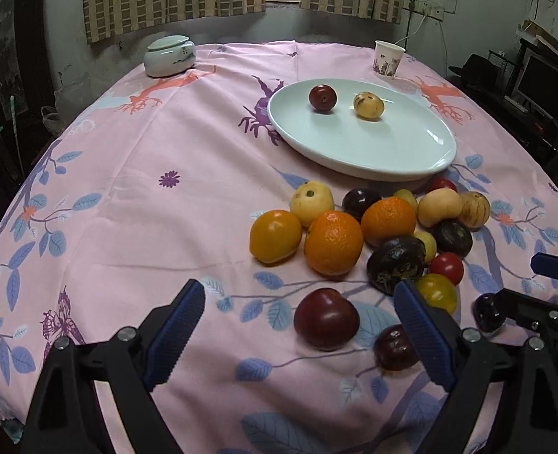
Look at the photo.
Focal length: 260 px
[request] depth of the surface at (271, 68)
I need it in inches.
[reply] 19.6
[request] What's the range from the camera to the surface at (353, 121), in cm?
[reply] 33.4
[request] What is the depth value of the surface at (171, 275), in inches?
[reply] 7.5
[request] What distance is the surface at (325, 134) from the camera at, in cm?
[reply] 30.8
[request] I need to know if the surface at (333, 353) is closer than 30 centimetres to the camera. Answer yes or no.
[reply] yes
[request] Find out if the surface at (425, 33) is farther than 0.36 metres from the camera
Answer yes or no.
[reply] yes
